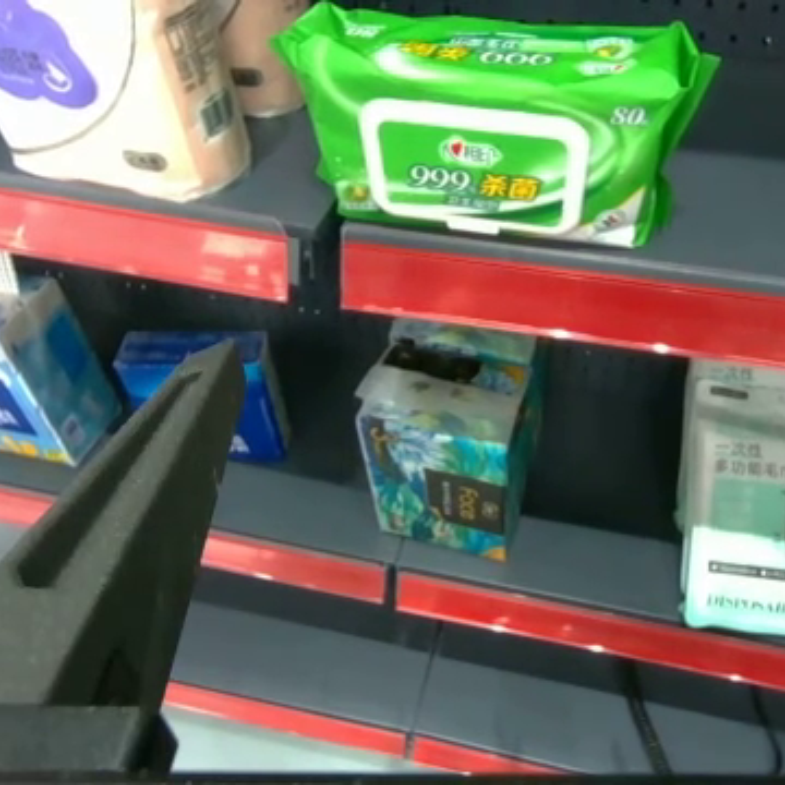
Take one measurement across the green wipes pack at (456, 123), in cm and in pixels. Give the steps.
Actual span ~ 18.6 cm
Edge pixels: (313, 115), (681, 136)
Span in the image = sqrt((681 - 313)**2 + (136 - 115)**2) = 369 px
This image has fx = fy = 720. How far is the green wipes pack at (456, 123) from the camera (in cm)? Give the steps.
Distance = focal length * actual span / span in the image = 720 * 18.6 / 369 = 36.3 cm
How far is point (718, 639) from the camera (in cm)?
65.7
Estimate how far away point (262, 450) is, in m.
0.753
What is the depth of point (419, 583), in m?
0.687
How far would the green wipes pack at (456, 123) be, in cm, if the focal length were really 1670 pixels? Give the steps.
Distance = focal length * actual span / span in the image = 1670 * 18.6 / 369 = 84.2 cm
